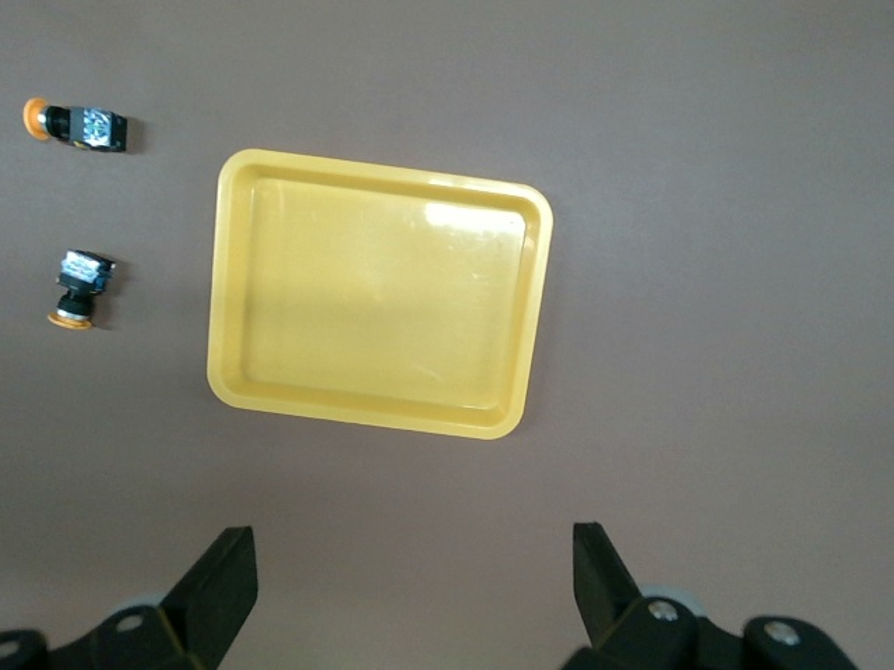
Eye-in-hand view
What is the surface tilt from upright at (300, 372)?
90 deg
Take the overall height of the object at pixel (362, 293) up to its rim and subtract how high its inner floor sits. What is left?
3 cm
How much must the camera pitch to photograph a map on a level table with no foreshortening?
9 deg
